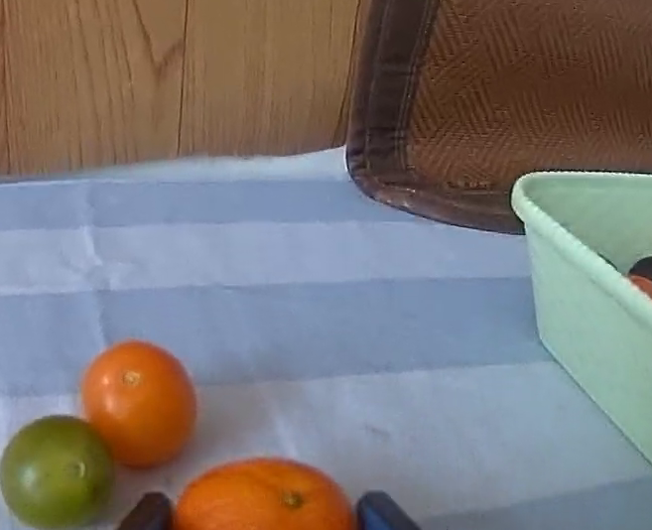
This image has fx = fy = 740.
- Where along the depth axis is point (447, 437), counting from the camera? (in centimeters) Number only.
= 21.2
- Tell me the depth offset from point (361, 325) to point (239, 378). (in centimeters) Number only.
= -3.8
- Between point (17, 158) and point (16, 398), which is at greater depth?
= point (17, 158)
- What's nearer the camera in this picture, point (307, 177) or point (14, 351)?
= point (14, 351)
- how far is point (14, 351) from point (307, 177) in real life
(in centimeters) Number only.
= 21.7
